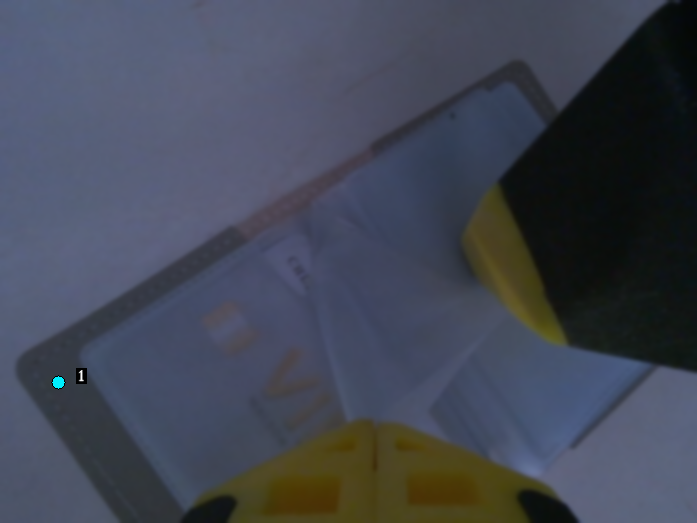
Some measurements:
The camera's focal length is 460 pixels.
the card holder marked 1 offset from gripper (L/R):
7 cm to the left.
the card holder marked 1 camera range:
11 cm.
